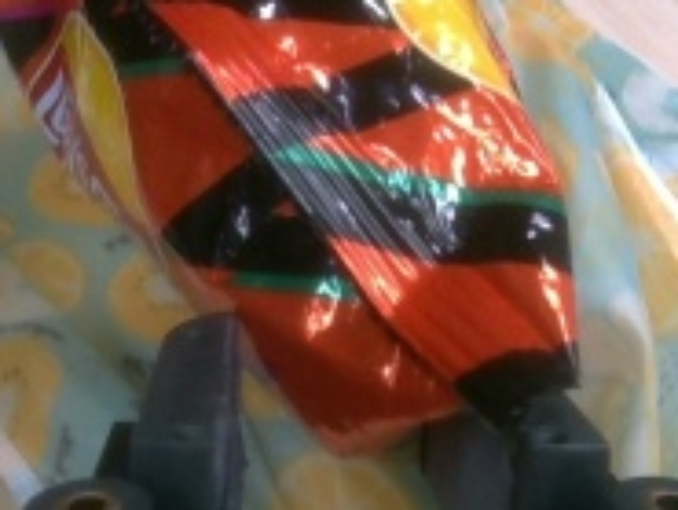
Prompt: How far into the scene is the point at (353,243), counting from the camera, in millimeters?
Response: 91 millimeters

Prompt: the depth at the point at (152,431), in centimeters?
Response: 7.3 centimeters

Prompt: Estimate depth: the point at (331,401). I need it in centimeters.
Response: 9.4 centimeters

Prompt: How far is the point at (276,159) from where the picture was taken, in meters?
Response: 0.094 meters

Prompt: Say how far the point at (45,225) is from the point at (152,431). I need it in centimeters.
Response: 22.8 centimeters

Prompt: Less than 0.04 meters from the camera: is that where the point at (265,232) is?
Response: no

